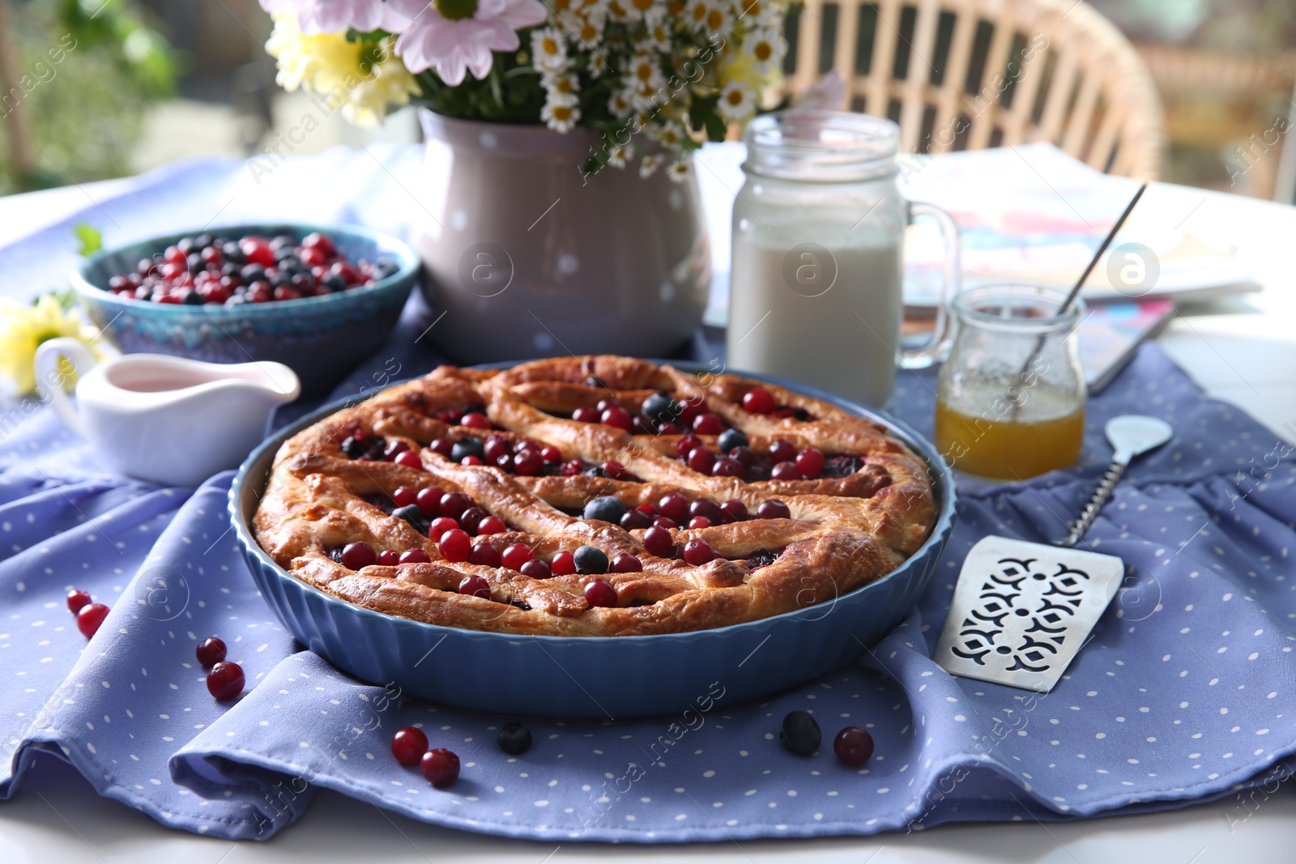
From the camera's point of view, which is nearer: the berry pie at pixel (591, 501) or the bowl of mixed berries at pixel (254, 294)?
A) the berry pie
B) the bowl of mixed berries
A
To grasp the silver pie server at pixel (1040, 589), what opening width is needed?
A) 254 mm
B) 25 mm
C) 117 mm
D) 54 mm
D
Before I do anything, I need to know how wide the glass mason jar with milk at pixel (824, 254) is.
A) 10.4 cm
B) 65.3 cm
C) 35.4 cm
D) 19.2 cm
A
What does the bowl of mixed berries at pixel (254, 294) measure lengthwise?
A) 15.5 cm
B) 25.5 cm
A
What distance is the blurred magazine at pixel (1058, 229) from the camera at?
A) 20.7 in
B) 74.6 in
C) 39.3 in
C
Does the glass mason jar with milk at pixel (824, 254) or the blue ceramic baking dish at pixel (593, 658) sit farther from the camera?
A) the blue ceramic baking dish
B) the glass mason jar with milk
B
